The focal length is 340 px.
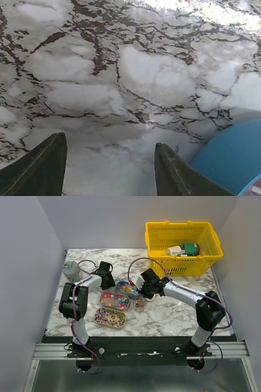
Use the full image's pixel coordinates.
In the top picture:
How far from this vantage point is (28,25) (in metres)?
0.13

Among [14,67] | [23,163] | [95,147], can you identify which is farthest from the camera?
[95,147]

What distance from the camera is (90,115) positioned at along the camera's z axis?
0.15 metres

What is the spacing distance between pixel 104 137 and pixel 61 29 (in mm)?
53

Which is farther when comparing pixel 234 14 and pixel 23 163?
pixel 234 14

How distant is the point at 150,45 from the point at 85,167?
0.06m

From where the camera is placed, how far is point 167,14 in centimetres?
14.5

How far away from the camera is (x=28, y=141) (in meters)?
0.15

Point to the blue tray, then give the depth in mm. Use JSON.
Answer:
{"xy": [249, 152], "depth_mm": 142}

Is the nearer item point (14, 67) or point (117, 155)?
point (14, 67)

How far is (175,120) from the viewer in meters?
0.16

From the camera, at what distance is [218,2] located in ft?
0.49

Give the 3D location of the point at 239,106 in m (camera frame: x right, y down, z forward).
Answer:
(0.054, 0.004, 0.170)

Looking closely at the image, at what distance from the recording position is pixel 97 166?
161 millimetres

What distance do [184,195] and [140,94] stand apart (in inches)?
2.81

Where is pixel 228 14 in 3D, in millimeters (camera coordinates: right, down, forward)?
(43, -37, 152)

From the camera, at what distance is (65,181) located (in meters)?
0.16
